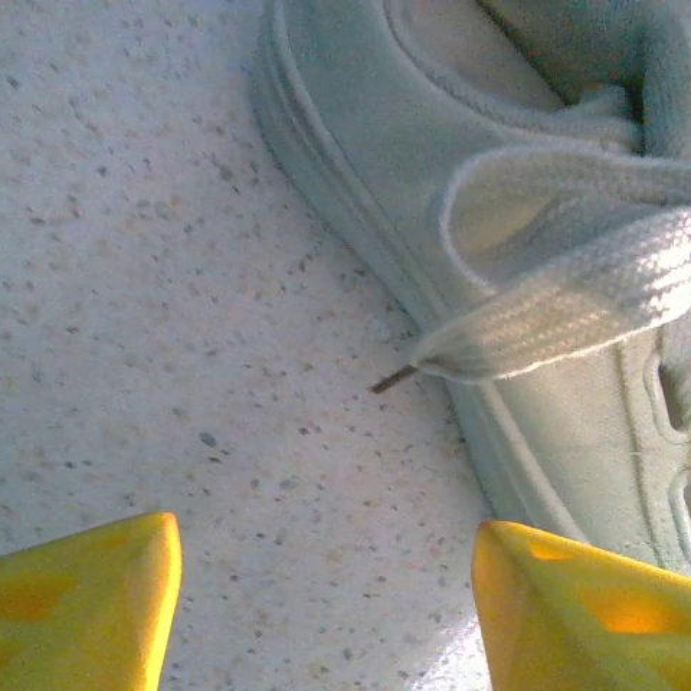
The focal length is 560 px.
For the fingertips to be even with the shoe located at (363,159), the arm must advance 7.5 cm.
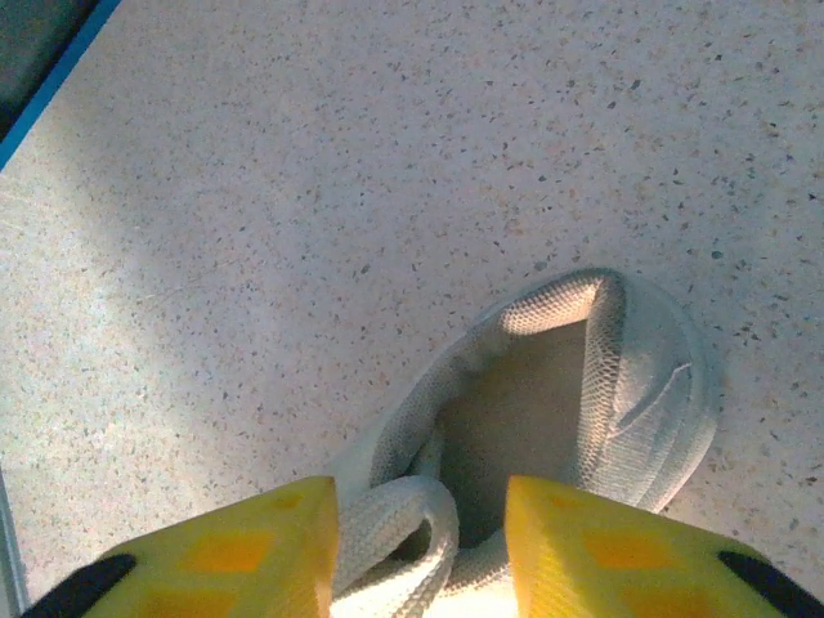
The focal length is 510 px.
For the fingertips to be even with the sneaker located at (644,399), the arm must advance 2.4 cm.
